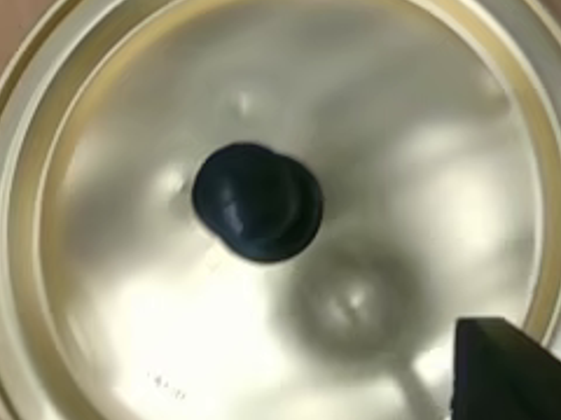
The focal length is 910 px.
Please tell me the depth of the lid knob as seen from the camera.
8 in

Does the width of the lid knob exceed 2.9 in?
nope

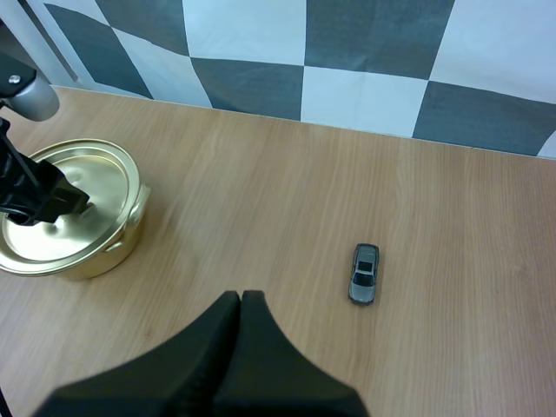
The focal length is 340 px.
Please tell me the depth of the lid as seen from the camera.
15 in

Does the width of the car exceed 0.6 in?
yep

